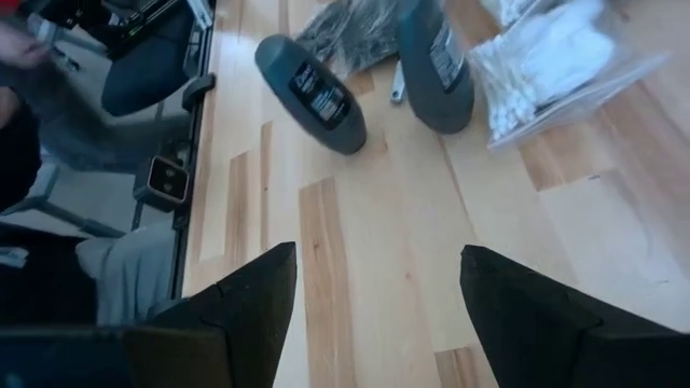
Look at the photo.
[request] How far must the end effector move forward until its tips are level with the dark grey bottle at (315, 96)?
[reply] 16 cm
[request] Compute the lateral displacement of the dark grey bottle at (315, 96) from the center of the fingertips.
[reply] left by 3 cm
